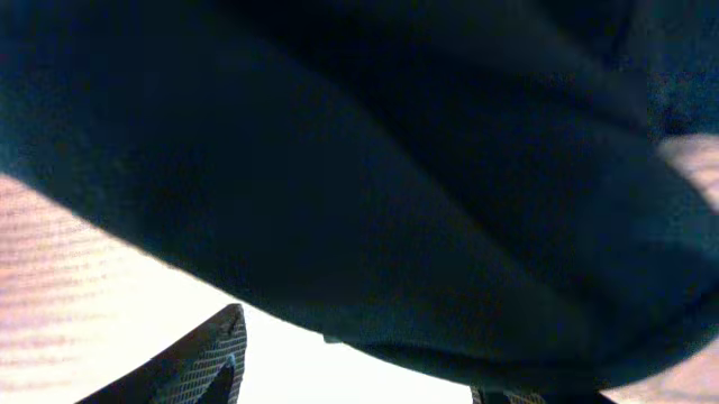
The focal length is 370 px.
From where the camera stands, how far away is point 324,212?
84mm

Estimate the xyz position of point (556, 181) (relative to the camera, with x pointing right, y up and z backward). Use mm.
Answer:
(47, 5, -86)

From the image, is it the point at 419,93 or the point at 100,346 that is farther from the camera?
the point at 100,346

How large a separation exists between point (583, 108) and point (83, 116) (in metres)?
0.108

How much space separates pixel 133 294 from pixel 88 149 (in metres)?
0.049

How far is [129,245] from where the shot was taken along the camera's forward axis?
0.091 metres

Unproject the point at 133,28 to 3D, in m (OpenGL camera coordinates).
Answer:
(-0.045, 0.034, -0.072)

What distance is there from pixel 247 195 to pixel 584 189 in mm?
79

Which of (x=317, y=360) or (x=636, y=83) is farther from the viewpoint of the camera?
(x=317, y=360)

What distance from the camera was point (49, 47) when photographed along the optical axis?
7.1 cm

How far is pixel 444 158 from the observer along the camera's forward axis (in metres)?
0.085

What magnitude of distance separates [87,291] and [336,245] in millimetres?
79

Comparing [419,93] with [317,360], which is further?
[317,360]

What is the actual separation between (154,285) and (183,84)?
0.061 metres

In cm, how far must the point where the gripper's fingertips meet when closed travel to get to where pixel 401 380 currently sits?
4.0

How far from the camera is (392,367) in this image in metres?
0.118

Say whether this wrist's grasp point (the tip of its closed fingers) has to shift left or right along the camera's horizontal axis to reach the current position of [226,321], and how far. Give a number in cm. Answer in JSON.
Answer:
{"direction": "left", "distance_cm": 3.0}

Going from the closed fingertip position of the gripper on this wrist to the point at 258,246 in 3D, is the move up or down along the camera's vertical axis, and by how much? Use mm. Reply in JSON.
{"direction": "up", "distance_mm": 24}

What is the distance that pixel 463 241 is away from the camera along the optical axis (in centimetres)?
8.7

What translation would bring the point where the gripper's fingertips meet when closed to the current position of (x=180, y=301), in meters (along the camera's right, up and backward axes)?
(-0.052, 0.005, -0.013)

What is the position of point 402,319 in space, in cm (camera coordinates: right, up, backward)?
(1.1, -2.9, -8.7)

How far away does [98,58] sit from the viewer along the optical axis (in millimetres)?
73

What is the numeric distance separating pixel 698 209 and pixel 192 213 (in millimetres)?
121

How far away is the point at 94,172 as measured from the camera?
0.081 m

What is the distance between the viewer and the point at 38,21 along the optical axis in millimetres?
71
